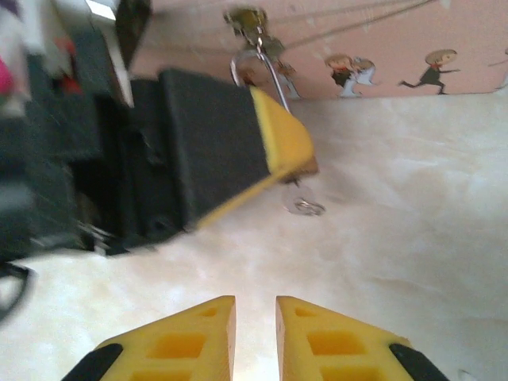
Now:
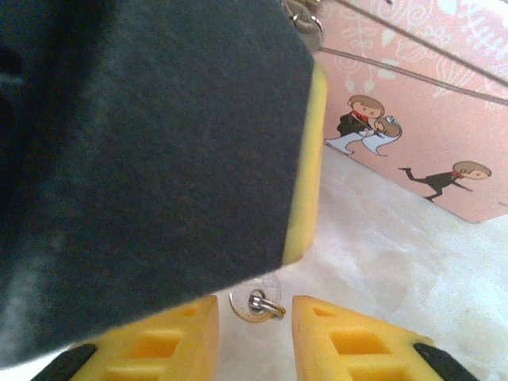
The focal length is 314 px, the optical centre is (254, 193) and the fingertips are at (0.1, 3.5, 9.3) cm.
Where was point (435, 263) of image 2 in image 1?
[467, 165]
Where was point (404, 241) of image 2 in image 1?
[431, 157]
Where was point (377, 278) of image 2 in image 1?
[413, 193]
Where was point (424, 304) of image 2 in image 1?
[464, 201]
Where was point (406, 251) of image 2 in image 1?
[436, 164]
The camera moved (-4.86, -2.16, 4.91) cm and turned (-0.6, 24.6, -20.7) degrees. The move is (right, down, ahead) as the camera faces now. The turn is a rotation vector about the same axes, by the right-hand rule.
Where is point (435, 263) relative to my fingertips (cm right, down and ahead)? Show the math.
Same point in image 1: (467, 165)
Lens distortion: small
With the camera's turn undone = (467, 165) rotated by (0.6, -24.6, 20.7) degrees = (307, 209)
Disparity in x = 307 − 435 = -128 px
Pixels from centre = 307 − 254 = 53 px
Depth = (focal length × move right − pixels from centre × move ahead) ÷ disparity = (314 × (-4.86) − 53 × 4.91) ÷ (-128) = (-1526.04 − 260.23) ÷ (-128) = -1786.27 ÷ (-128) = 14.0 cm
Right of the camera ≈ 8.2 cm
Down from the camera ≈ 3.2 cm
From the fingertips = (right, down, depth) − fingertips = (8.2, 3.2, 14.0) − (0.1, 3.5, 9.3) = (8.1, -0.3, 4.7) cm
Between the fingers? no
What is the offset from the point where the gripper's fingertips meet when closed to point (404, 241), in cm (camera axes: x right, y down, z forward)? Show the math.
Same point in image 1: (431, 157)
Lens distortion: small
With the camera's turn undone = (431, 157) rotated by (0.6, -24.6, 20.7) degrees = (284, 193)
Disparity in x = 284 − 404 = -120 px
Pixels from centre = 284 − 254 = 30 px
Depth = (focal length × move right − pixels from centre × move ahead) ÷ disparity = (314 × (-4.86) − 30 × 4.91) ÷ (-120) = (-1526.04 − 147.3) ÷ (-120) = -1673.34 ÷ (-120) = 13.9 cm
Right of the camera = (x − centre x) × depth ÷ focal length = (404 − 254) × 13.9 ÷ 314 = 6.6 cm
Down from the camera = (y − centre y) × depth ÷ focal length = (241 − 193) × 13.9 ÷ 314 = 2.1 cm
From the fingertips = (right, down, depth) − fingertips = (6.6, 2.1, 13.9) − (0.1, 3.5, 9.3) = (6.5, -1.4, 4.6) cm
Between the fingers? no
